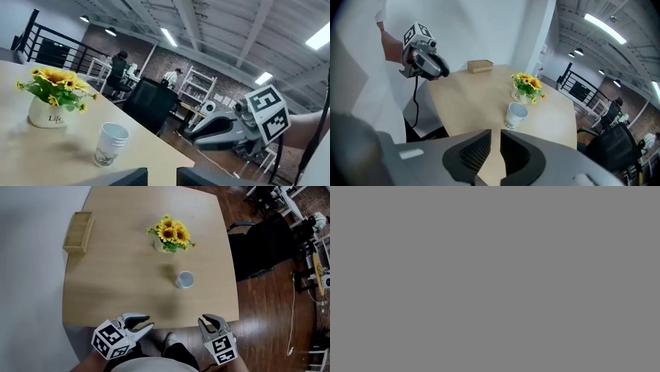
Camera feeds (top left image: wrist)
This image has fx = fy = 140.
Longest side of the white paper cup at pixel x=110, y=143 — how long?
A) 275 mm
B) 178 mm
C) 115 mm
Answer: C
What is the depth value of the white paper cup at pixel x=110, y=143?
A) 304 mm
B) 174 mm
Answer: A
